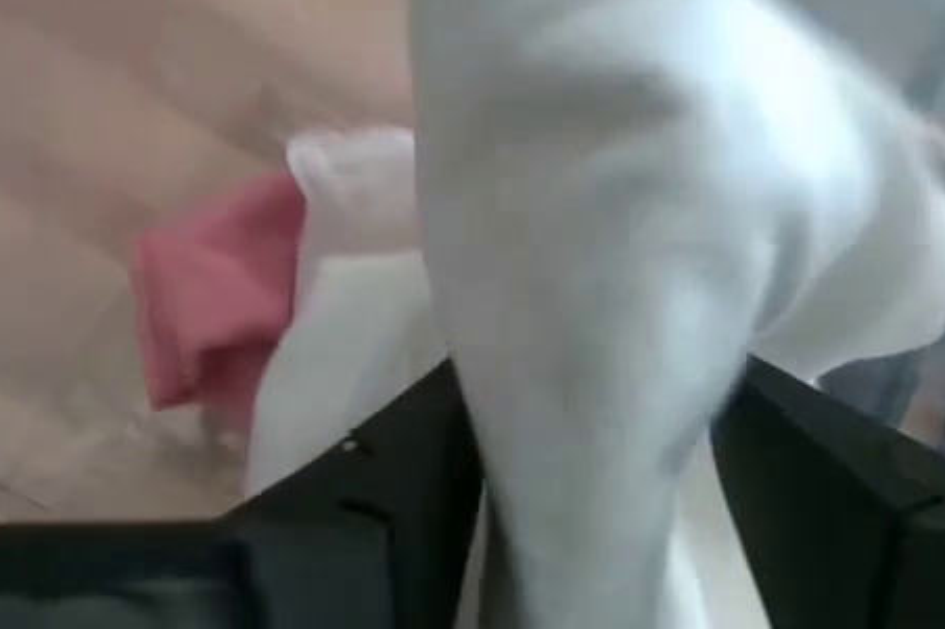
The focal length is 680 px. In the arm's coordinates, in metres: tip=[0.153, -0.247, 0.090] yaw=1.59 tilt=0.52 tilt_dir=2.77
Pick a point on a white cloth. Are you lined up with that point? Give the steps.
White cloth: pixel (655, 293)
Spot straight below the gripper: (607, 369)
Gap right in the image ≈ -0.005 m (measured in the arm's xy plane; from this camera angle, the point appears right of the landing spot)
Gap up in the image ≈ 0.011 m
Image right, in the arm's axes = (cos(yaw), sin(yaw)) = (cos(1.59), sin(1.59)) = (-0.019, 1.000)
Image up, in the arm's axes = (-sin(yaw), cos(yaw)) = (-1.000, -0.019)
Move = gap right * image right + gap up * image up = -0.005 * (-0.019, 1.000) + 0.011 * (-1.000, -0.019) = (-0.011, -0.005) m
New position = tip + move = (0.153, -0.247) + (-0.011, -0.005) = (0.142, -0.252) m
Distance to move = sqrt((-0.011)^2 + (-0.005)^2) = 0.012 m
Lined up (within 0.02 m)? 0.012 < 0.02, so yes
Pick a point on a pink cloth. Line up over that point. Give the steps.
Pink cloth: pixel (203, 306)
Spot straight below the gripper: (607, 369)
Gap right in the image ≈ -0.079 m
Gap up in the image ≈ 0.013 m
Image right, in the arm's axes = (cos(yaw), sin(yaw)) = (cos(1.59), sin(1.59)) = (-0.019, 1.000)
Image up, in the arm's axes = (-sin(yaw), cos(yaw)) = (-1.000, -0.019)
Move = gap right * image right + gap up * image up = -0.079 * (-0.019, 1.000) + 0.013 * (-1.000, -0.019) = (-0.011, -0.079) m
New position = tip + move = (0.153, -0.247) + (-0.011, -0.079) = (0.142, -0.326) m
Distance to move = sqrt((-0.011)^2 + (-0.079)^2) = 0.080 m
Lined up already (within 0.02 m)? 0.080 >= 0.02, so no
